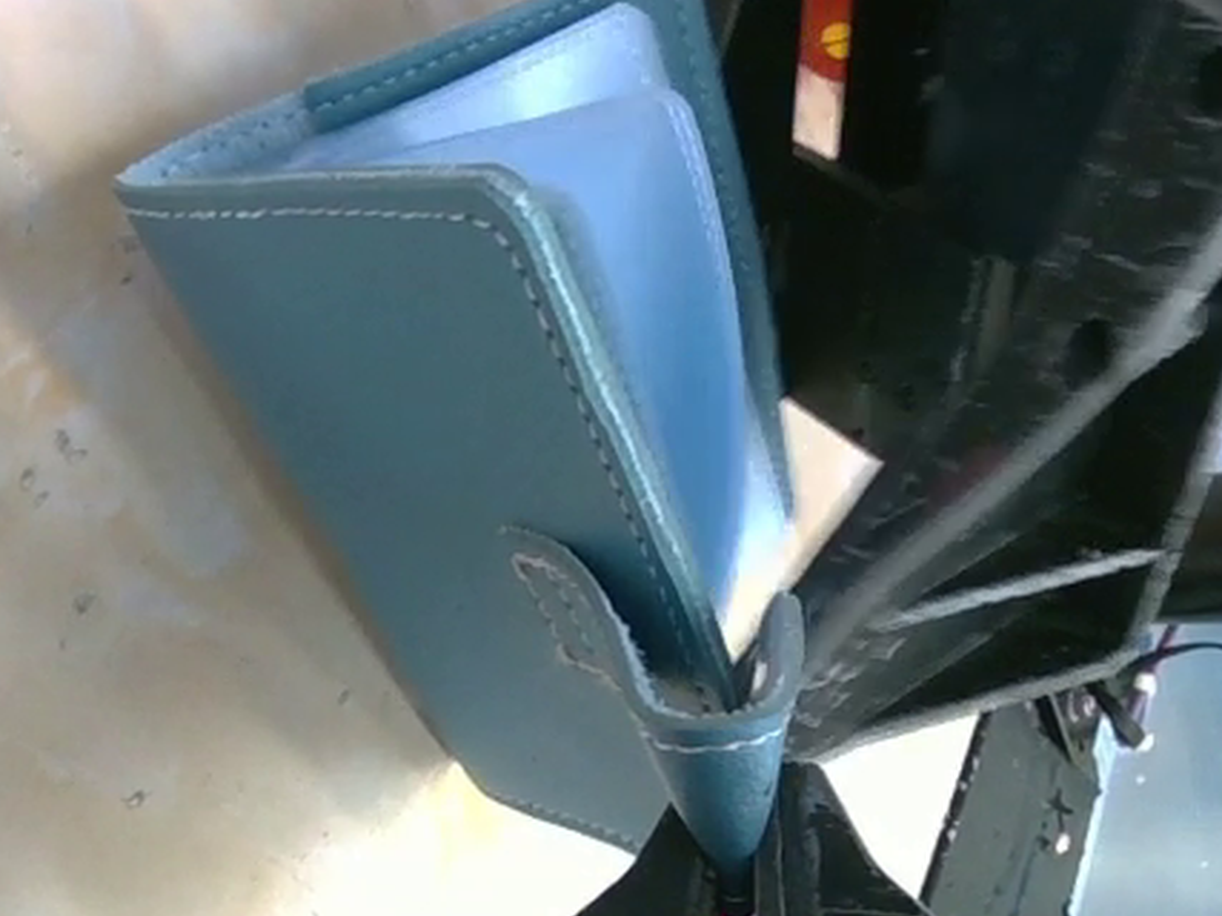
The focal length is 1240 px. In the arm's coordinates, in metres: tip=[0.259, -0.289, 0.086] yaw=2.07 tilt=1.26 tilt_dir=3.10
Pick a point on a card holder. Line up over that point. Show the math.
Card holder: at (447, 239)
Going straight down, the gripper lands at: (345, 780)
Gap right in the picture ≈ -0.054 m (as if seen from straight overhead; perspective puts the point's pixel right of the landing spot)
Gap up in the picture ≈ 0.049 m
Picture right, in the arm's axes = (cos(yaw), sin(yaw)) = (cos(2.07), sin(2.07)) = (-0.479, 0.878)
Picture up, in the arm's axes = (-sin(yaw), cos(yaw)) = (-0.878, -0.479)
Move = gap right * picture right + gap up * picture up = -0.054 * (-0.479, 0.878) + 0.049 * (-0.878, -0.479) = (-0.017, -0.071) m
New position = tip + move = (0.259, -0.289) + (-0.017, -0.071) = (0.242, -0.360) m
Distance to move = sqrt((-0.017)^2 + (-0.071)^2) = 0.073 m
Lined up before moving (within 0.02 m)? 0.073 >= 0.02, so no
